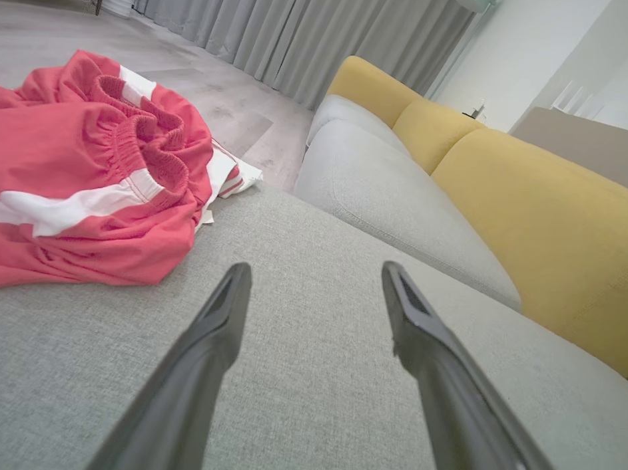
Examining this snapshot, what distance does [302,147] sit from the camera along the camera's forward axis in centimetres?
220.4

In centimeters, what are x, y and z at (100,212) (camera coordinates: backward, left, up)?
(-20.7, 13.6, 1.4)

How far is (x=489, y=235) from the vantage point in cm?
105.6

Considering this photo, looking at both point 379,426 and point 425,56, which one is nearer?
point 379,426

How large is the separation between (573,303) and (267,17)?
3.64 metres

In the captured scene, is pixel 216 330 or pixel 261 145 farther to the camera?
pixel 261 145

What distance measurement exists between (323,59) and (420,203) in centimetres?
313.4

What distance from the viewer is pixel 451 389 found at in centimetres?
6.3

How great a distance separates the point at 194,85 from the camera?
2.13 m

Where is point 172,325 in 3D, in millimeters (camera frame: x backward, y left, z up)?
(-201, 89, -57)

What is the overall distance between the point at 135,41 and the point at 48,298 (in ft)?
9.03

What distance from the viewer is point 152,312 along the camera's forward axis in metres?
0.20

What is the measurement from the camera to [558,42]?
173.7 cm

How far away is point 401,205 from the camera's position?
0.76 meters

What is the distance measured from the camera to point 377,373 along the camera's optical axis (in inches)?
9.71

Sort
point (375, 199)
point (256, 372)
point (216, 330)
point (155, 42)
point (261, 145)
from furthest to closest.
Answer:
point (155, 42) > point (261, 145) > point (375, 199) > point (256, 372) > point (216, 330)

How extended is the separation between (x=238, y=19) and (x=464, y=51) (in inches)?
87.22

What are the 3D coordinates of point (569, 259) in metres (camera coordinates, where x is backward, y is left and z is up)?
(-0.761, -0.615, -0.059)

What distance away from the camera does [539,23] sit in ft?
6.64

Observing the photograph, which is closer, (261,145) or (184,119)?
(184,119)

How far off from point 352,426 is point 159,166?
0.781ft

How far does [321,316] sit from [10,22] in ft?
7.06

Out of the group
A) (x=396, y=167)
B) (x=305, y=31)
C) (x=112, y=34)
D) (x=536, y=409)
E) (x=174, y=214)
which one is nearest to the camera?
(x=174, y=214)
